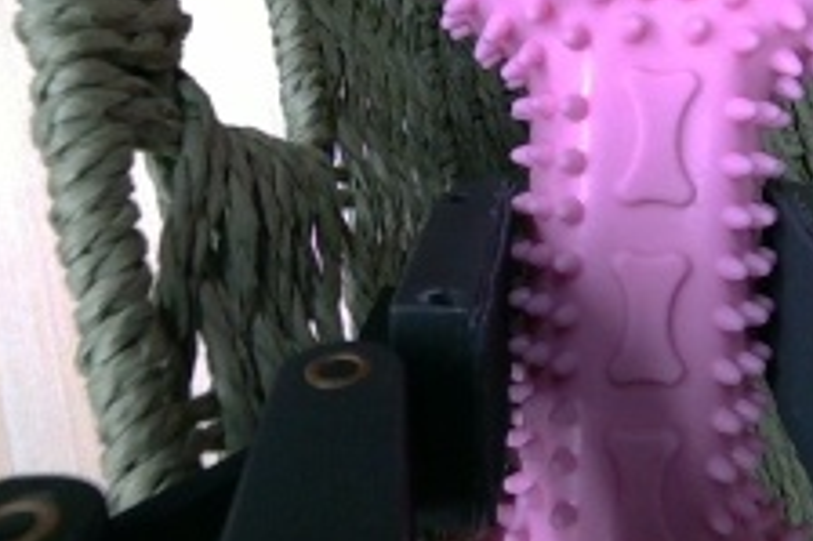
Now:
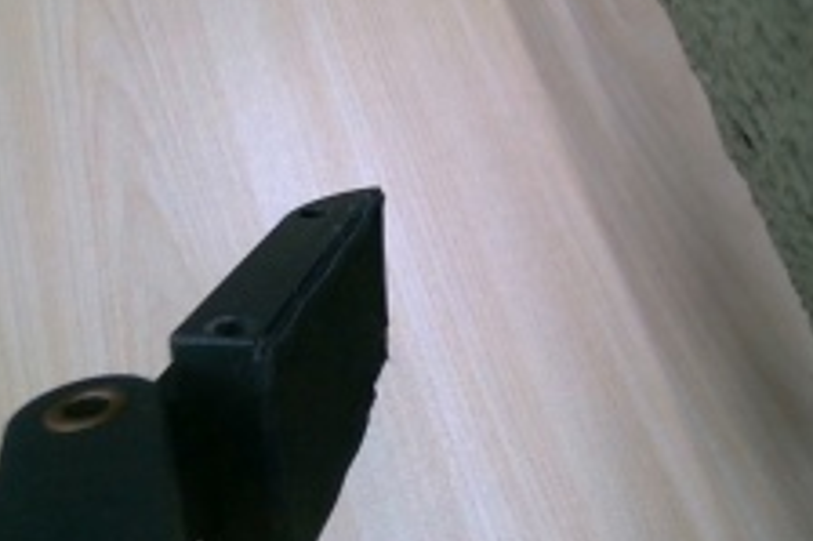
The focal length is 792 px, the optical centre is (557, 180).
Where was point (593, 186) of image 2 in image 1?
hidden
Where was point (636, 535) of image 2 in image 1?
out of view
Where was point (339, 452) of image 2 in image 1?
on the gripper
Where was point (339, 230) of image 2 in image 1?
on the gripper
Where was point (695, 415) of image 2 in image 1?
out of view
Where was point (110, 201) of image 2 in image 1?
out of view
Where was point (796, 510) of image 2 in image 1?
out of view
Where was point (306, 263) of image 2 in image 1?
on the gripper
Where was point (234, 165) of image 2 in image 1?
out of view
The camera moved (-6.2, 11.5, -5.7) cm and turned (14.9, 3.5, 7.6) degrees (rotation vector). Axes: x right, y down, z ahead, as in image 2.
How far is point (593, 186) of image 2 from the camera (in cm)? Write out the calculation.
Match in image 1: hidden, so can't triangulate
Depth ~ 22.3 cm
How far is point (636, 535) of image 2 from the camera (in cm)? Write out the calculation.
Match in image 1: out of view, so can't triangulate
Depth ~ 19.8 cm
